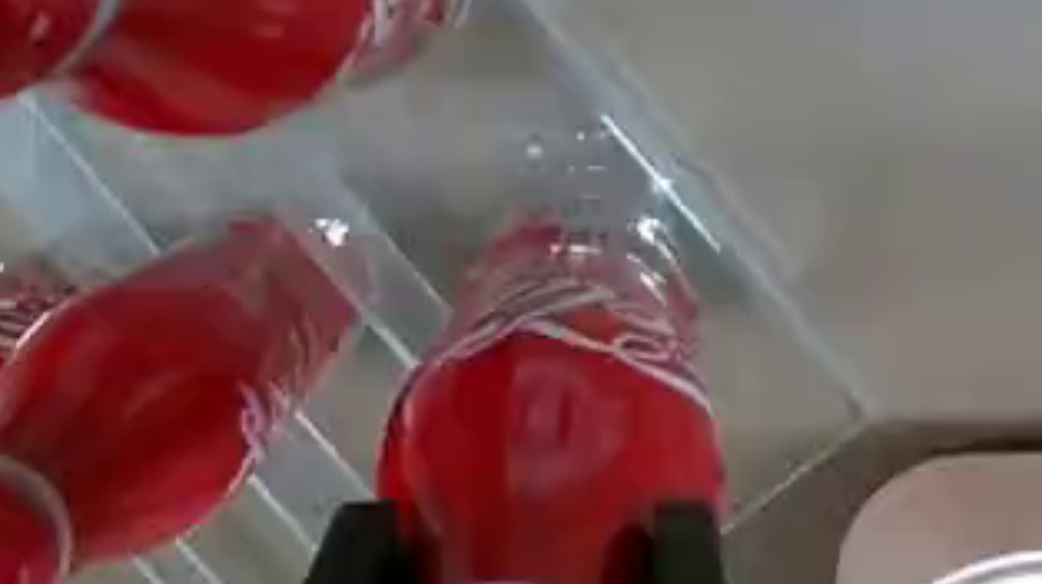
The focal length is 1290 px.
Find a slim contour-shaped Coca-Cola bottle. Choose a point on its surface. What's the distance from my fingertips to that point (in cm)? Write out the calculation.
Where the fingertips would meet: pixel (534, 555), depth ~ 15.6 cm
Slim contour-shaped Coca-Cola bottle: pixel (131, 413), depth ~ 22.6 cm
Ahead = object depth - fingertip depth = 22.6 - 15.6 = 7.0 cm
Right of the fingertips ~ -7.5 cm
Down from the fingertips ~ 0.0 cm
Distance = sqrt(ahead**2 + right**2 + down**2) = sqrt(7.0**2 + (-7.5)**2 + 0.0**2) = 10.3 cm
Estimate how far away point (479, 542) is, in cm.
14.2
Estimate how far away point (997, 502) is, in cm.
37.6
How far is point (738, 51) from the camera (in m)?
0.433
